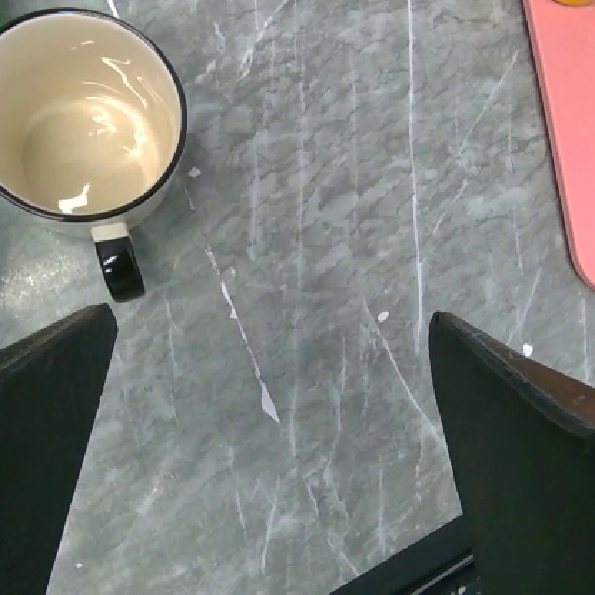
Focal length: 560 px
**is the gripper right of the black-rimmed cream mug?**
yep

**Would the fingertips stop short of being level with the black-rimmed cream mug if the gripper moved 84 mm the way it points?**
yep

